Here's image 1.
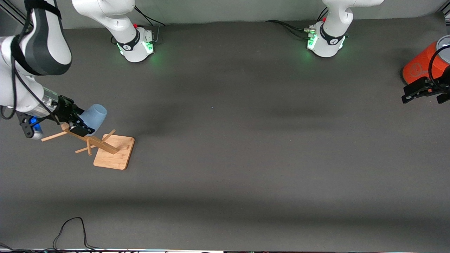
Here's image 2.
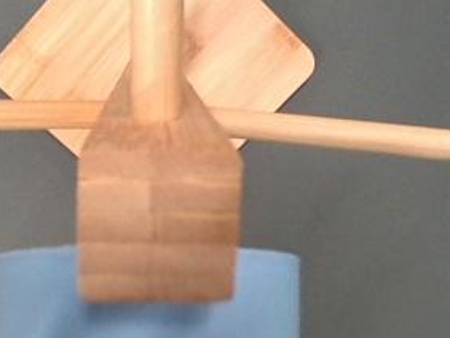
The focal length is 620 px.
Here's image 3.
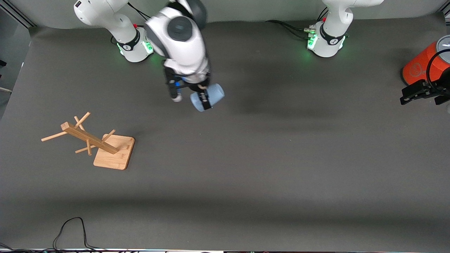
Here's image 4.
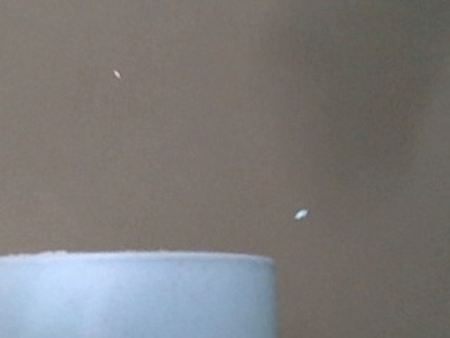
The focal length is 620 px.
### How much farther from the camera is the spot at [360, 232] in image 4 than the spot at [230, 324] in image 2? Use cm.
29.5 centimetres

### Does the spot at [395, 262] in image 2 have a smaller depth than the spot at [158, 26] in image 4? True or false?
false

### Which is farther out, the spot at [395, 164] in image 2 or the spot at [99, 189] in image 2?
the spot at [395, 164] in image 2

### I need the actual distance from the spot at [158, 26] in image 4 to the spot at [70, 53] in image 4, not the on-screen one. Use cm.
5.9 centimetres

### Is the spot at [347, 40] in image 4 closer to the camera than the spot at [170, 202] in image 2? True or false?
false

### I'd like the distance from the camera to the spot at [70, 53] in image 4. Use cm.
39.0 centimetres

